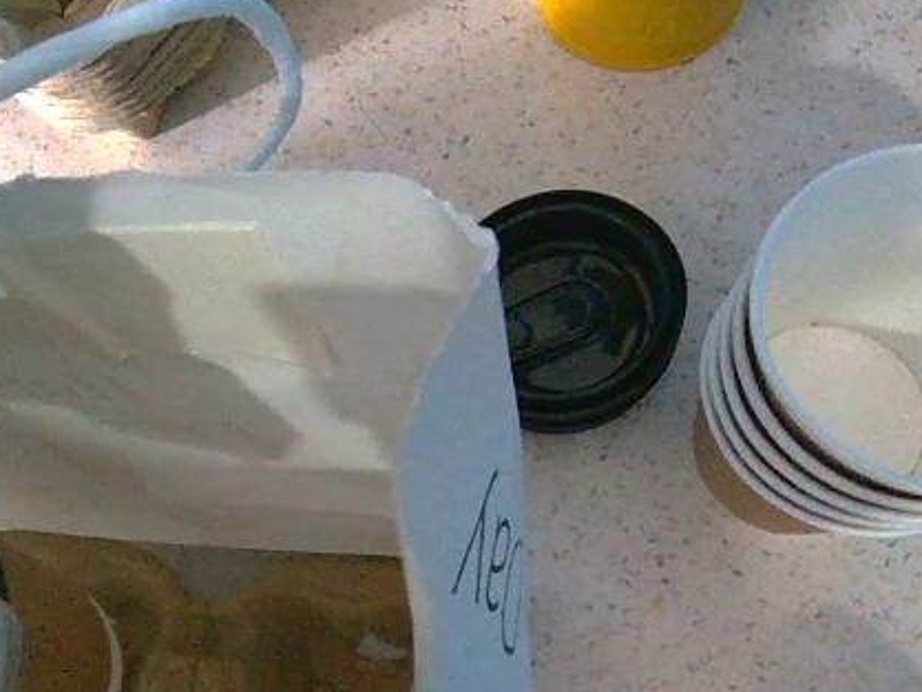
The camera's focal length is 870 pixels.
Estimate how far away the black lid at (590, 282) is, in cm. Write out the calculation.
True size: about 8.7 cm
Endpoints: (574, 191), (615, 415)
Size in pixels = sqrt((615 - 574)^2 + (415 - 191)^2) = 228 px
Depth = focal length * true size / size in pixels = 870 * 8.7 / 228 = 33.2 cm
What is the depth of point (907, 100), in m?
0.360
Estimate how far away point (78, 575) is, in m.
0.326
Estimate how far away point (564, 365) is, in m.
0.329
